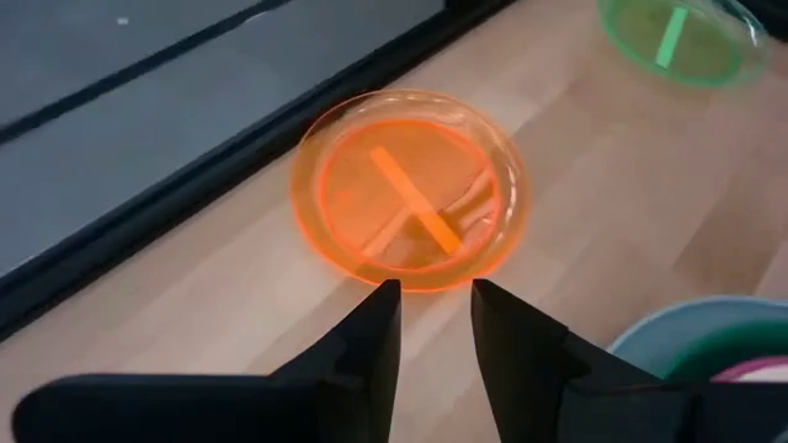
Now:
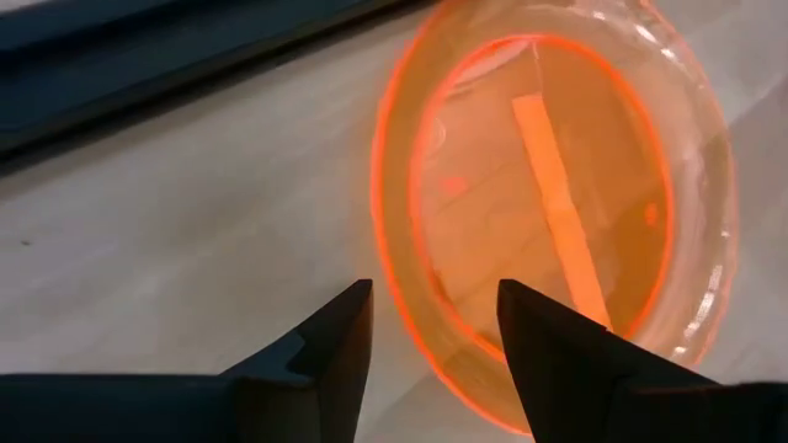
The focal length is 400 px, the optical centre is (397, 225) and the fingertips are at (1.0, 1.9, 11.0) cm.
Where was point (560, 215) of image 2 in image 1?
[410, 196]
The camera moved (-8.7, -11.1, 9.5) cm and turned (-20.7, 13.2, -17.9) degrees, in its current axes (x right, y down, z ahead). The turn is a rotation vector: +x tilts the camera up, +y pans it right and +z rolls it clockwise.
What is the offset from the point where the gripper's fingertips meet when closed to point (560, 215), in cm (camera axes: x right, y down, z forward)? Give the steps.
Same point in image 1: (410, 196)
Lens distortion: small
Corrected for the turn = (410, 196) rotated by (20.7, -13.2, 17.9) degrees = (348, 31)
Parallax in x = 348 - 560 = -212 px
Pixels from centre = 348 - 397 = -49 px
Depth = (focal length * move right - pixels from centre * move ahead) / parallax = (400 * (-8.7) - (-49) * 9.5) / (-212) = (-3480 - (-465.5)) / (-212) = -3014.5 / (-212) = 14.2 cm
Right of the camera = (x - centre x) * depth / focal length = (560 - 397) * 14.2 / 400 = 5.8 cm
Down from the camera = (y - centre y) * depth / focal length = (215 - 225) * 14.2 / 400 = -0.4 cm
Offset = (right, down, depth) - fingertips = (5.8, -0.4, 14.2) - (1.0, 1.9, 11.0) = (4.8, -2.3, 3.2) cm
If I closed now, would that point be between the fingertips? no
